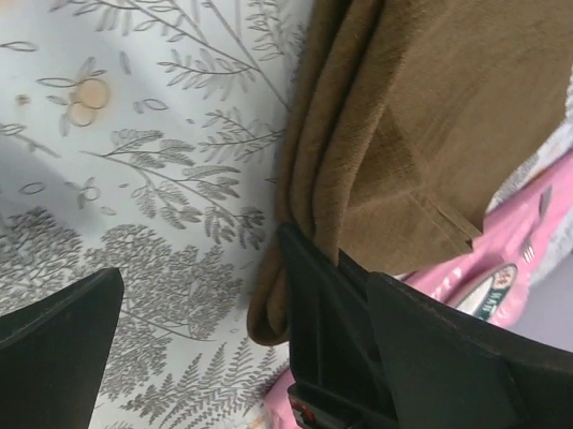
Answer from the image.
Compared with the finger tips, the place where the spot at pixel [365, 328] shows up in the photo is lower.
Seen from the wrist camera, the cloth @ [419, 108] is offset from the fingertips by 10 centimeters to the right.
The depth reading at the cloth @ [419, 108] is 24 centimeters.
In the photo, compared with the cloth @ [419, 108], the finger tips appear lower.
